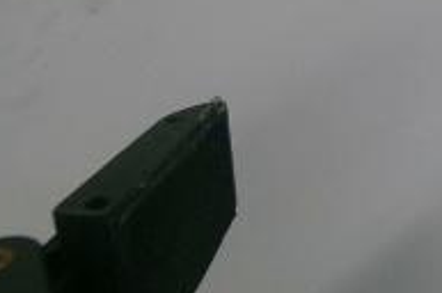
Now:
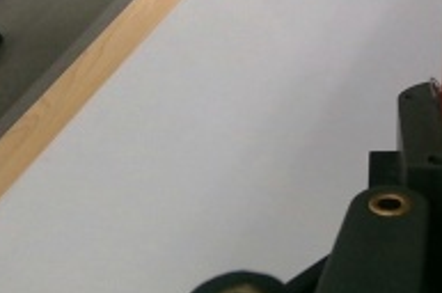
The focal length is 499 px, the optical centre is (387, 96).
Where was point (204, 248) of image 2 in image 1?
out of view
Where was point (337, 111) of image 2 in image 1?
out of view
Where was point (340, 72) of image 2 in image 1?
out of view
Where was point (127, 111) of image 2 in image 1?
out of view
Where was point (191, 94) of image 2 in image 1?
out of view
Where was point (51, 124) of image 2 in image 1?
out of view
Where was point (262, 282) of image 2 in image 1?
on the gripper
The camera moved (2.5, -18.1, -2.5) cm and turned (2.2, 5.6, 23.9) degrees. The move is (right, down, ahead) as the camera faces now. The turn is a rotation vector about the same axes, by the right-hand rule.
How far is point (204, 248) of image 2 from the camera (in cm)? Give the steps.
Match in image 1: out of view, so can't triangulate
Depth ≈ 30.0 cm
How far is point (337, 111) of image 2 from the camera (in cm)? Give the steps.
Match in image 1: out of view, so can't triangulate
Depth ≈ 33.4 cm
